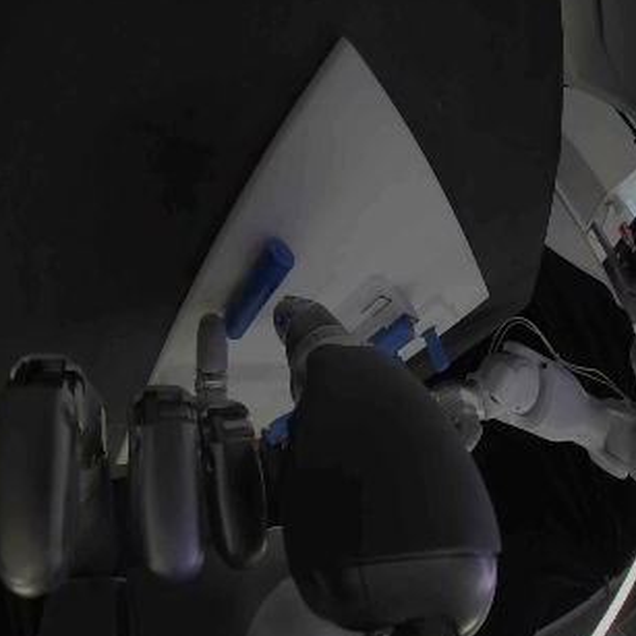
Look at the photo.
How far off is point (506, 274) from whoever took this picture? 35 cm.
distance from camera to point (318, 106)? 9 cm.
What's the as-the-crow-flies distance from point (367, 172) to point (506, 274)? 33 cm.
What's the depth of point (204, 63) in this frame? 7 cm.
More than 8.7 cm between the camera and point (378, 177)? Yes.
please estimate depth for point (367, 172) 13 cm.
